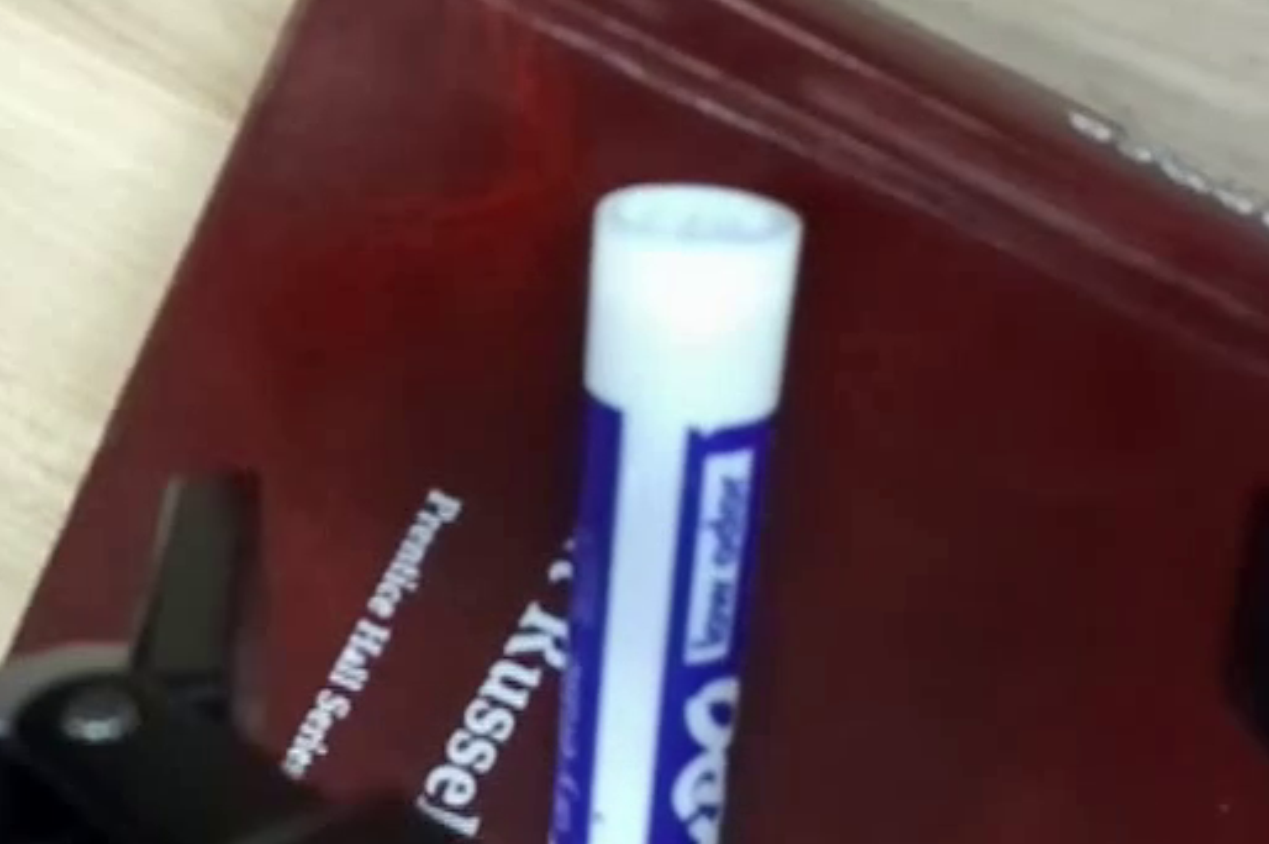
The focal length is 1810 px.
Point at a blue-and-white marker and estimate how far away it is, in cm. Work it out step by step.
Pixel: (694, 248)
Edge pixels: (576, 556), (749, 579)
Apparent size = √((749 - 576)² + (579 - 556)²) = 175 px
Physical size ≈ 1.7 cm
Depth = focal length × physical size / apparent size = 1810 × 1.7 / 175 = 17.6 cm
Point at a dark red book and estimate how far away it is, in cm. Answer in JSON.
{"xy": [1102, 346], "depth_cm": 17.8}
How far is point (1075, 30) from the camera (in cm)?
20.6
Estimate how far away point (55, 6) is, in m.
0.209
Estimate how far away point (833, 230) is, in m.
0.176
